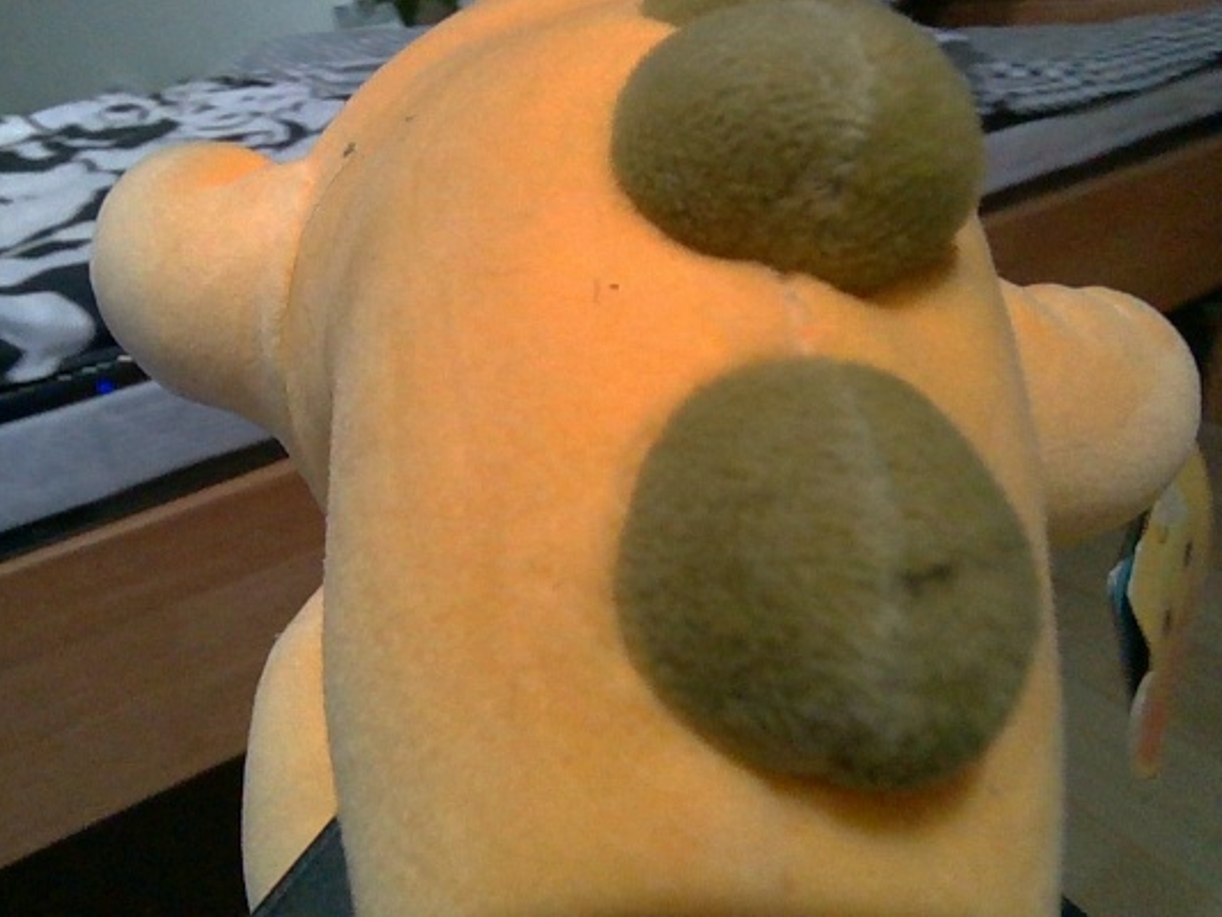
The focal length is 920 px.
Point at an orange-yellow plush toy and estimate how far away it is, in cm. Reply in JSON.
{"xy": [682, 429], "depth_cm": 5.3}
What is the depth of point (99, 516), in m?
0.43
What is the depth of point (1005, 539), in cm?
4.9
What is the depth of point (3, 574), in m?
0.40
